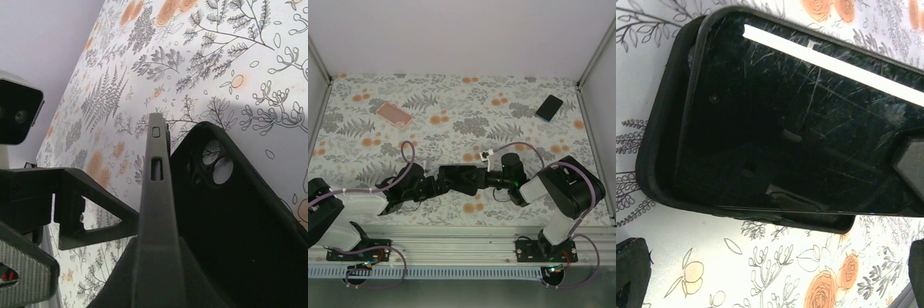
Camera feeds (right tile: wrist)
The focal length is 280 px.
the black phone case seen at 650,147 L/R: left
